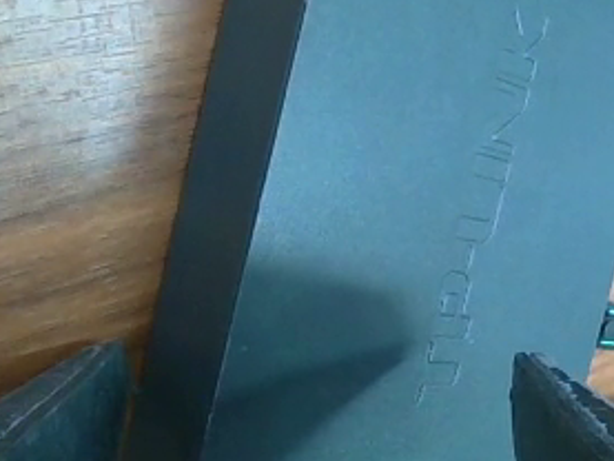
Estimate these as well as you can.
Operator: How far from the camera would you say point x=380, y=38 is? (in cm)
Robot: It's about 14.1 centimetres away.
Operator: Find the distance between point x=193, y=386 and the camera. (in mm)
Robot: 142 millimetres.
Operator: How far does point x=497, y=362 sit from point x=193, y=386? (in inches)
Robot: Around 2.6 inches.
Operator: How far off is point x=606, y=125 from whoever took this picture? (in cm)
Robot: Approximately 18.0 centimetres.
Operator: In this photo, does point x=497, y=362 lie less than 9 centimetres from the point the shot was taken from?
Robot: No.
